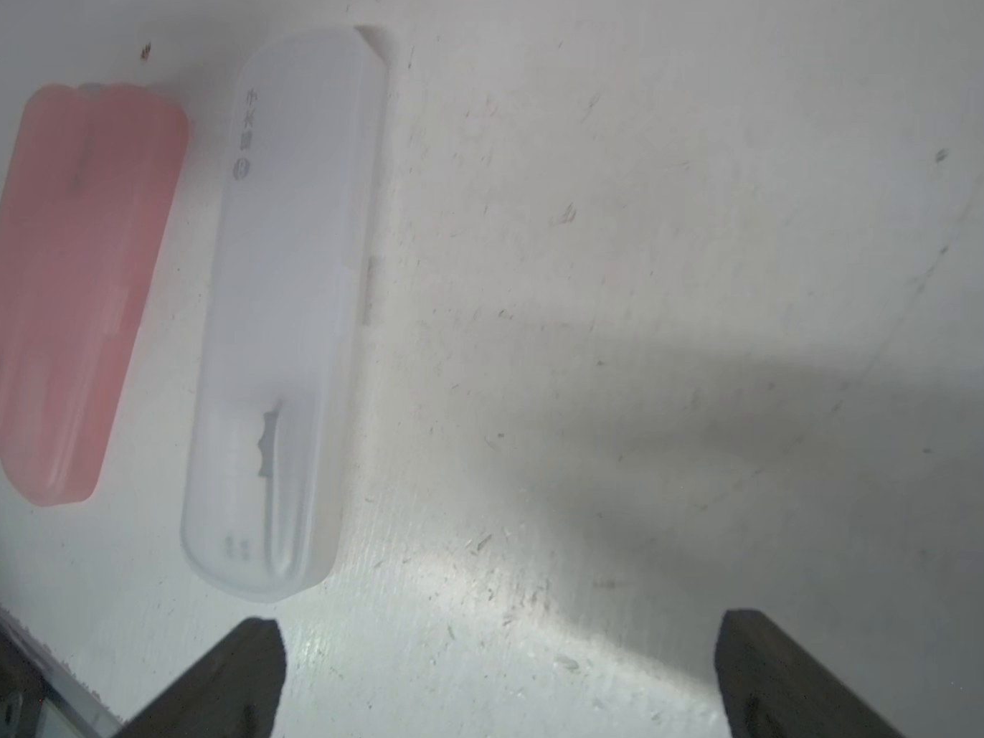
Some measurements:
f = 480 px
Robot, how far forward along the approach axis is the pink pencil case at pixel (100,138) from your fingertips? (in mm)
~218 millimeters
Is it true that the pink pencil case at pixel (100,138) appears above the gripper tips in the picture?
yes
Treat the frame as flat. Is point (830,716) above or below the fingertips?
below
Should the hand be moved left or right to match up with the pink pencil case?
left
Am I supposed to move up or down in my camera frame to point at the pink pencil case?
up
